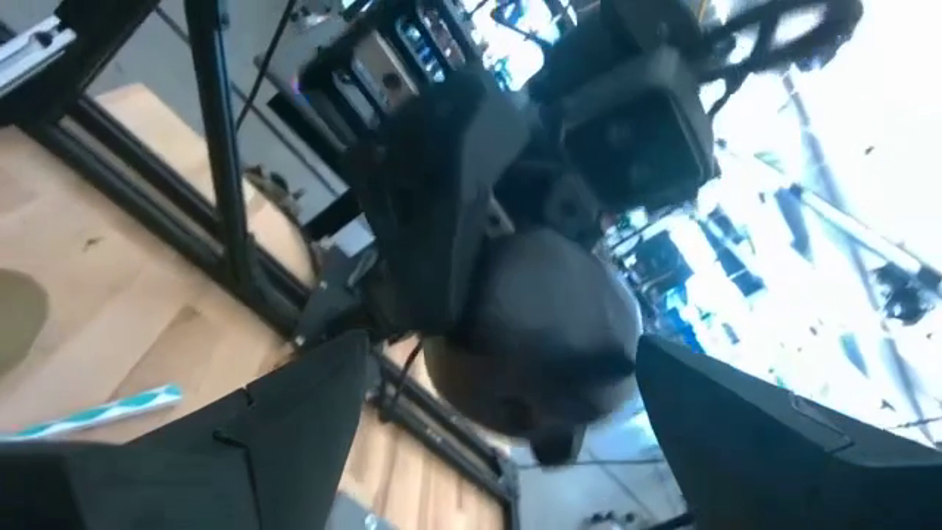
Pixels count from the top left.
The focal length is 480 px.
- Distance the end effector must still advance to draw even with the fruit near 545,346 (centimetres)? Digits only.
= 0.7
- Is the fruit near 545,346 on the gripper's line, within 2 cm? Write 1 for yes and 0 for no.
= 1
